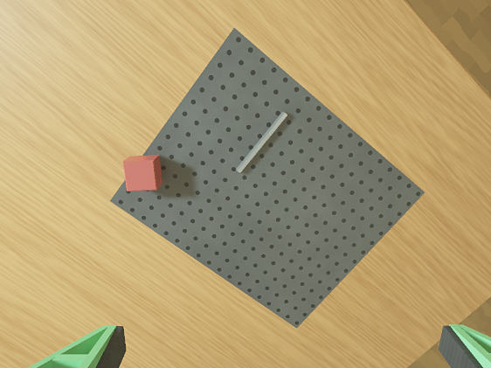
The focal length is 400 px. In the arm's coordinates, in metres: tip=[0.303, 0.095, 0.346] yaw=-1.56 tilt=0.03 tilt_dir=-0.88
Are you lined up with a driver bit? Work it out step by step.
Driver bit: pixel (262, 142)
Spot straight below the gripper: (248, 150)
Gap right in the image ≈ 0.013 m
Gap up in the image ≈ 0.009 m
Image right, in the arm's axes = (cos(yaw), sin(yaw)) = (cos(-1.56), sin(-1.56)) = (0.011, -1.000)
Image up, in the arm's axes = (-sin(yaw), cos(yaw)) = (1.000, 0.011)
Move = gap right · image right + gap up · image up = 0.013 · (0.011, -1.000) + 0.009 · (1.000, 0.011) = (0.009, -0.013) m
Target = tip + move = (0.303, 0.095) + (0.009, -0.013) = (0.312, 0.082) m
Distance to move = √(0.009² + (-0.013)²) = 0.016 m
Lined up (within 0.02 m)? 0.016 < 0.02, so yes
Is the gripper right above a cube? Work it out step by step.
Cube: pixel (142, 172)
Spot straight below the gripper: (248, 150)
Gap right in the image ≈ -0.100 m
Gap up in the image ≈ -0.015 m
Image right, in the arm's axes = (cos(yaw), sin(yaw)) = (cos(-1.56), sin(-1.56)) = (0.011, -1.000)
Image up, in the arm's axes = (-sin(yaw), cos(yaw)) = (1.000, 0.011)
Move = gap right · image right + gap up · image up = -0.100 · (0.011, -1.000) + (-0.015) · (1.000, 0.011) = (-0.016, 0.100) m
Target = tip + move = (0.303, 0.095) + (-0.016, 0.100) = (0.287, 0.195) m
Distance to move = √((-0.016)² + 0.100²) = 0.101 m
Lined up (within 0.02 m)? 0.101 ≥ 0.02, so no
